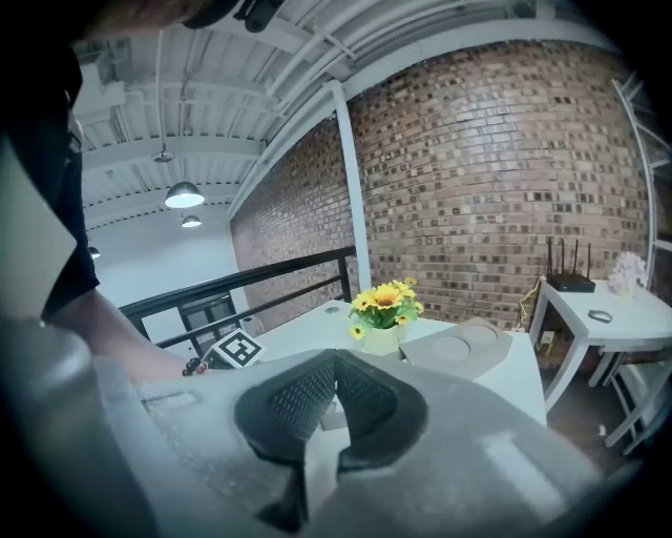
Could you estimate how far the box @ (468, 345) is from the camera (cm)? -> 25.8 cm.
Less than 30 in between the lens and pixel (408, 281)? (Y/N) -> Y.
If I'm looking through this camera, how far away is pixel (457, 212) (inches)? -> 32.0 in.
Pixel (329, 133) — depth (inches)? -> 50.2 in.
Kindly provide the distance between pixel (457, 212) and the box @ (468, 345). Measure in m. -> 0.885 m.
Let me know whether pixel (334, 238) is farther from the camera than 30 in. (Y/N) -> Y.
